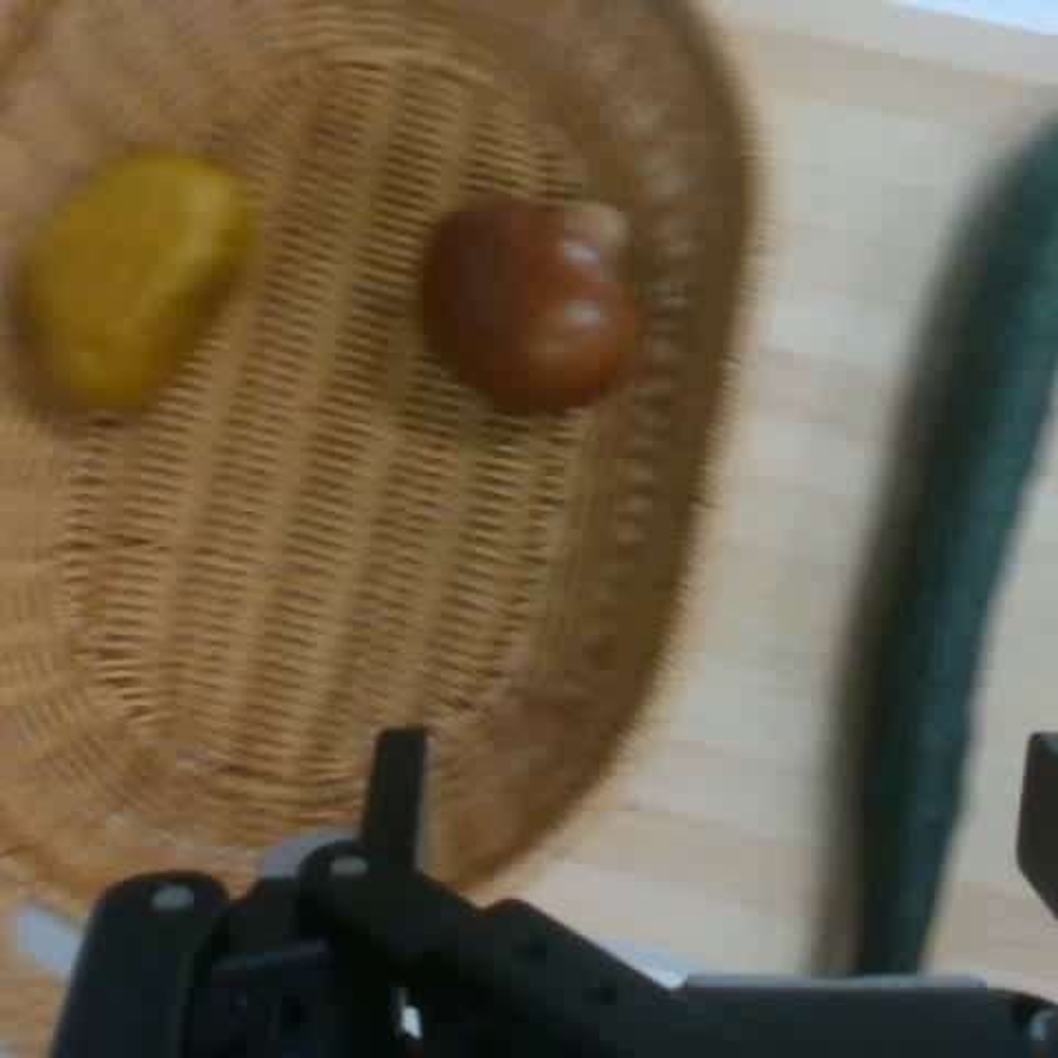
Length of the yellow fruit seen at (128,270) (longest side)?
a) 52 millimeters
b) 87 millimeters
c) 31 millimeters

b)

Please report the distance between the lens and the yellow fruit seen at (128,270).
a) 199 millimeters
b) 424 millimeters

b)

